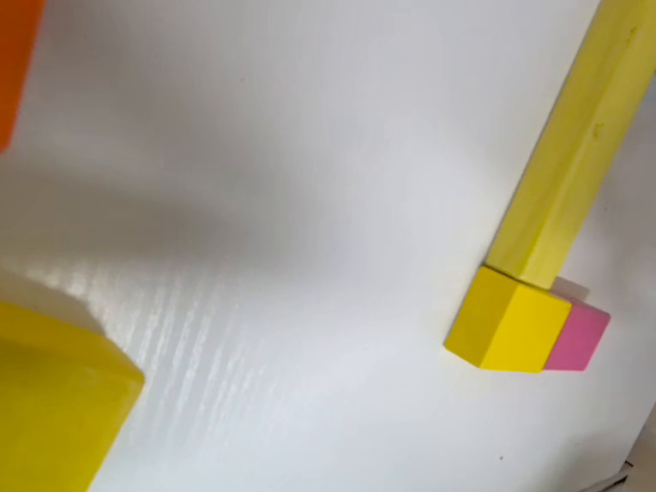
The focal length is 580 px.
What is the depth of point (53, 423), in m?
0.09
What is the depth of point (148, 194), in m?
0.10
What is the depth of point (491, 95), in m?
0.16
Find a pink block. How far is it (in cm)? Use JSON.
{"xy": [586, 323], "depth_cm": 24.7}
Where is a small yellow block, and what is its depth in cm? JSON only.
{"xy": [507, 327], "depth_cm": 19.2}
